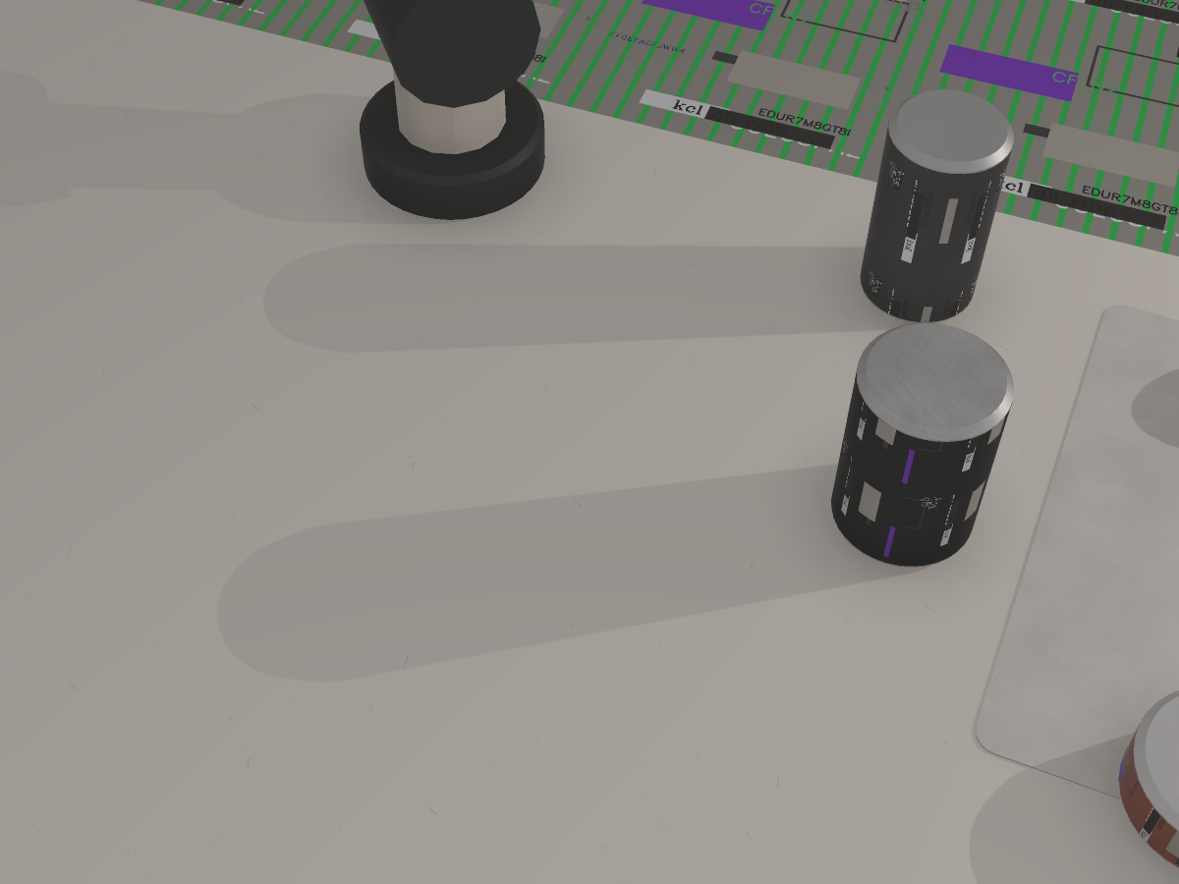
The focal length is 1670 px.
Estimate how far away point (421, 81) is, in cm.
93.0
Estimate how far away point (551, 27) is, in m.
2.175
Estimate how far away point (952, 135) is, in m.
0.879
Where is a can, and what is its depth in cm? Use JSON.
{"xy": [934, 204], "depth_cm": 88.6}
